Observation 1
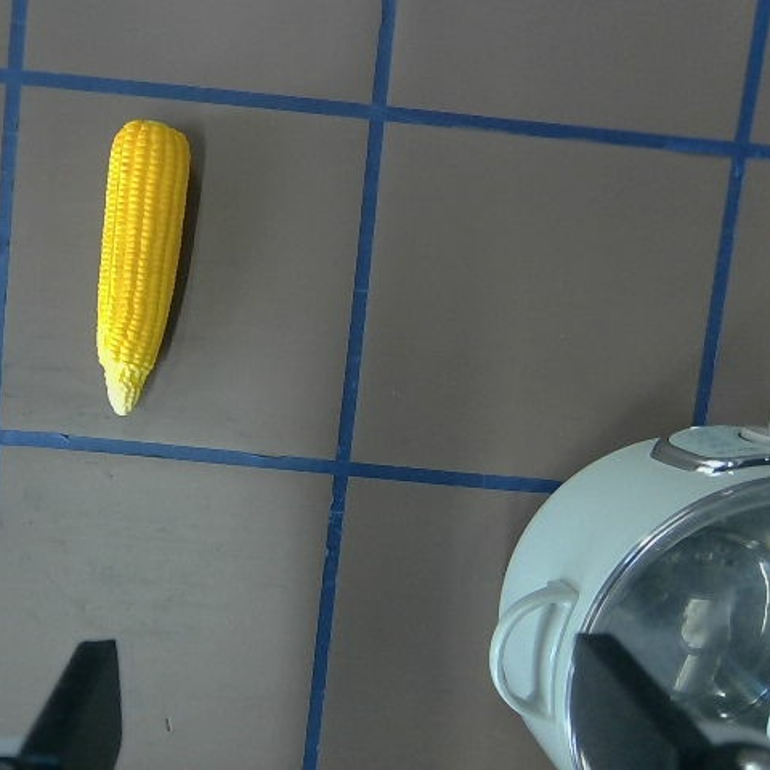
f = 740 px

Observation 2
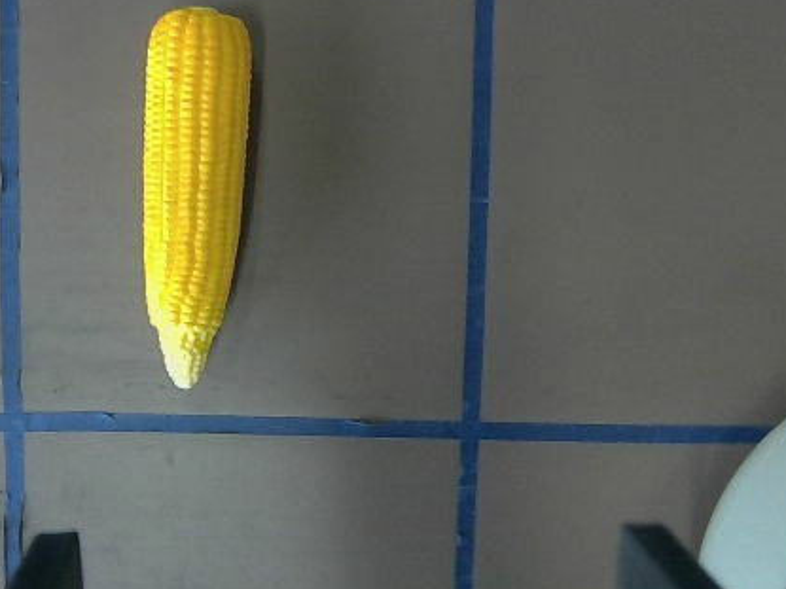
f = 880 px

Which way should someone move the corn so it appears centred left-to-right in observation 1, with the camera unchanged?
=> right
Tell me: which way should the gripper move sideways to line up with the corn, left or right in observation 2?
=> left
